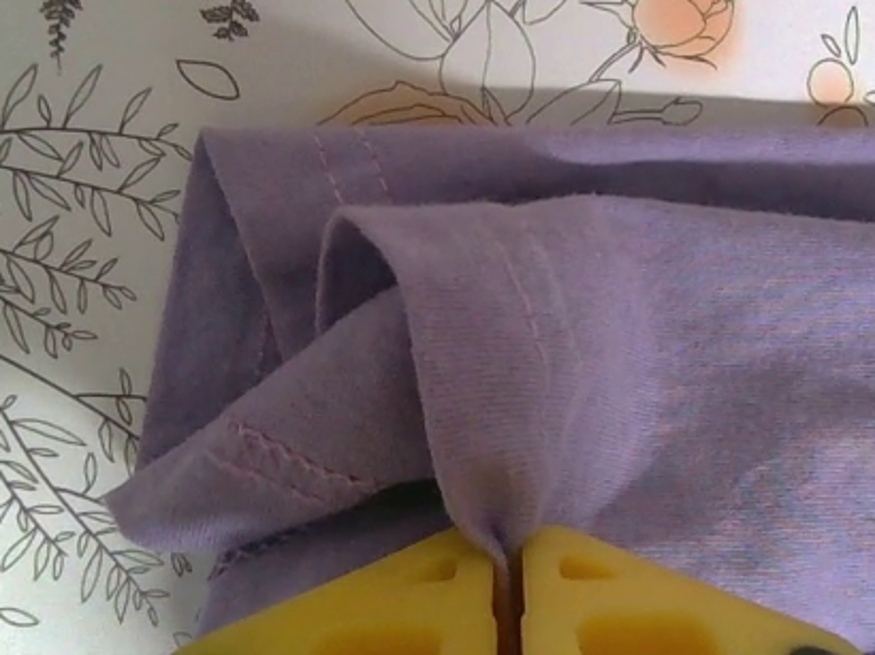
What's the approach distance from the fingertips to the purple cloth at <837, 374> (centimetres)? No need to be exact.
3 cm
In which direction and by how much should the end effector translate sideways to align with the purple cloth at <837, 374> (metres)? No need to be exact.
0.05 m to the right
